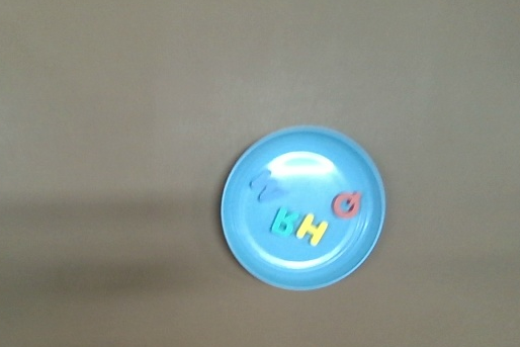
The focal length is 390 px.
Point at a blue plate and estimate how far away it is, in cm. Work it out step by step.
Position in the image: (302, 204)
Edge pixels: (221, 208), (384, 208)
Apparent size = 384 - 221 = 163 px
True size ~ 19.8 cm
Distance from the camera = focal length * true size / apparent size = 390 * 19.8 / 163 = 47.4 cm
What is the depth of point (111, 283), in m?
0.510
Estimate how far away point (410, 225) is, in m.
0.499
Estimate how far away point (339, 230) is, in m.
0.495
